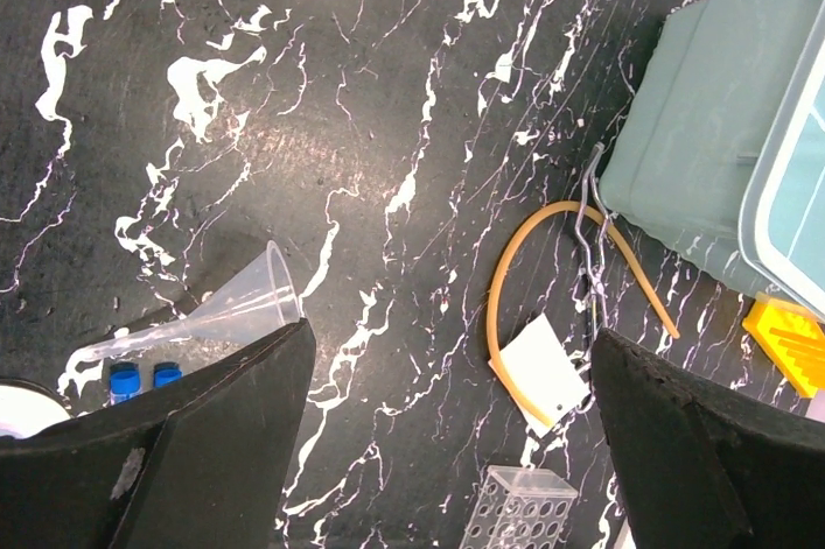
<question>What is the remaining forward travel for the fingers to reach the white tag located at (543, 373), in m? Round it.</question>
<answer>0.12m</answer>
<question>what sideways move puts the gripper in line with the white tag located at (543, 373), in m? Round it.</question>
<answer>Right by 0.07m</answer>
